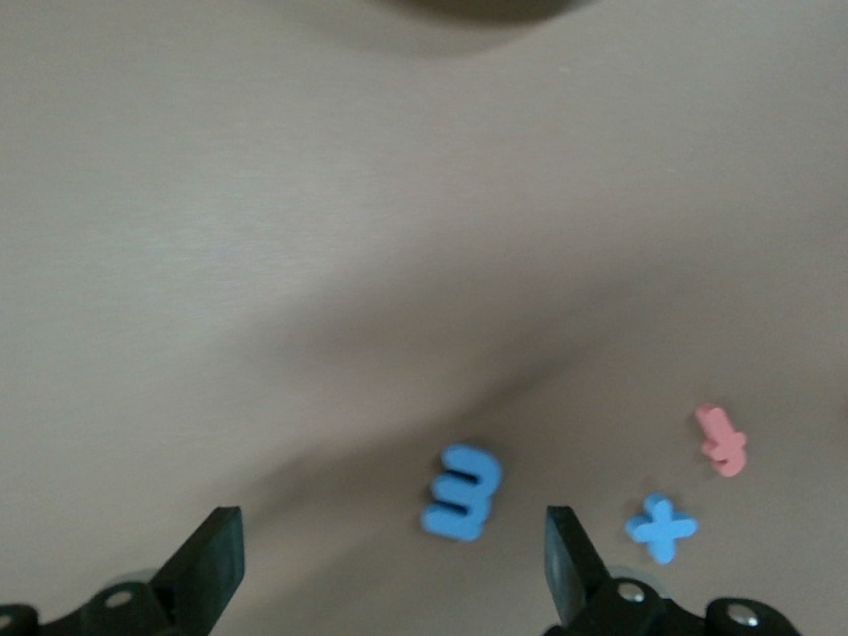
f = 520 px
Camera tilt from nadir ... 8 deg
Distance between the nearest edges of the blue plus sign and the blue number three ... 2.5 in
